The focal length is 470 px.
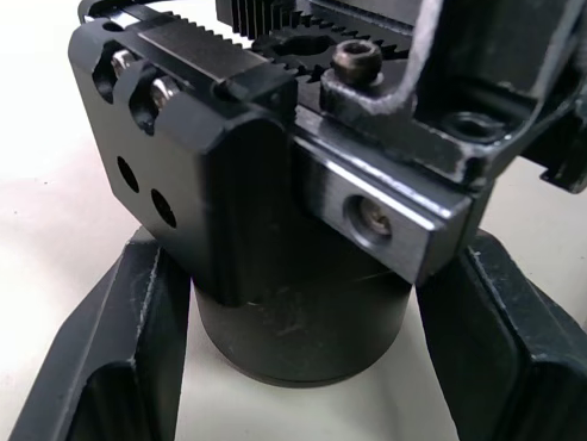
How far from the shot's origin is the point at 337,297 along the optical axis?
0.082 meters

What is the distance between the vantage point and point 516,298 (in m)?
0.066

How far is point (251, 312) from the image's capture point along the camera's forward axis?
0.083m

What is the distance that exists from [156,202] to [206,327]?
4.2 centimetres

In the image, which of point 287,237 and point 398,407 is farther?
point 398,407

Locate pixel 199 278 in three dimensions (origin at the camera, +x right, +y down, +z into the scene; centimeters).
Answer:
(-1.4, 0.8, 6.7)

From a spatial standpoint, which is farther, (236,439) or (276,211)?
(236,439)

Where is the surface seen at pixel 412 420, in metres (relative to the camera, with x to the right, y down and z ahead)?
(0.023, 0.038, 0.093)

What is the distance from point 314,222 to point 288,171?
10 mm

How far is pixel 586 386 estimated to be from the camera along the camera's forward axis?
0.193ft

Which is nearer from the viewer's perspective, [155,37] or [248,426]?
[155,37]

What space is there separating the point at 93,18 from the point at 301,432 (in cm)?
8.3

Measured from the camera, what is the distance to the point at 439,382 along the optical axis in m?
0.080

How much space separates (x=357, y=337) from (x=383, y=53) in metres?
0.052

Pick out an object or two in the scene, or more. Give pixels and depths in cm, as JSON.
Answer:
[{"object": "hex screw", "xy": [357, 60], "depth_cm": 5.5}]

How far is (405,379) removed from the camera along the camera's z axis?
9.9 centimetres

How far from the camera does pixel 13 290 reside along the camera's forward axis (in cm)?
10.6

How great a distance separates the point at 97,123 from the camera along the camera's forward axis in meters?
0.069
